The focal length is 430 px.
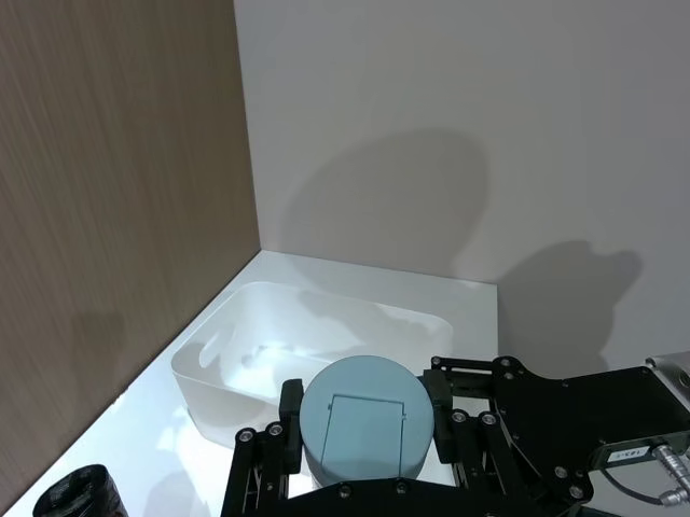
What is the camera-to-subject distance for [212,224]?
74.9 centimetres

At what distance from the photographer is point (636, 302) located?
29.39 inches

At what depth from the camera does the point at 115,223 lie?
1.759 ft

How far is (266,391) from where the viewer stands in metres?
0.587

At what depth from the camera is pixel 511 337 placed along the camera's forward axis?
33.72 inches

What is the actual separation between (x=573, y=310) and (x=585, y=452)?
65.6cm

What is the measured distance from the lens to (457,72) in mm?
663

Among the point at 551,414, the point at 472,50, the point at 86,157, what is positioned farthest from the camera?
the point at 472,50

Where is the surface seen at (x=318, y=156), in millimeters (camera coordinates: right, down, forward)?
(-54, -180, 800)

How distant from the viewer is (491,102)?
669 millimetres

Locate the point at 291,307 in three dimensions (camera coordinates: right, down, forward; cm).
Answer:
(-8.1, 8.1, 61.9)

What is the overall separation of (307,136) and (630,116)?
520 millimetres

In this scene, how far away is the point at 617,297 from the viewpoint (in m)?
0.752

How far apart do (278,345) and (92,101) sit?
40.5cm

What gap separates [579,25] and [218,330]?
2.137ft

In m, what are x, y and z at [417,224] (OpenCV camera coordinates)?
(0.133, -0.052, 0.804)

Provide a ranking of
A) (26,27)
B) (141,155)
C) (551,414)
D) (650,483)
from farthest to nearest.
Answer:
1. (650,483)
2. (141,155)
3. (26,27)
4. (551,414)

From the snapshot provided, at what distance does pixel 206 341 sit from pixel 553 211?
23.15 inches

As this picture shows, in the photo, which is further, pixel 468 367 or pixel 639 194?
pixel 639 194

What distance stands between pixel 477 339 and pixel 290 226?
43.4cm

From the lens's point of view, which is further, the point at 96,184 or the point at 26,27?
the point at 96,184

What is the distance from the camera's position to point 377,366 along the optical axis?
0.177 m

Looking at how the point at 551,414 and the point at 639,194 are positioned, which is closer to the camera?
the point at 551,414
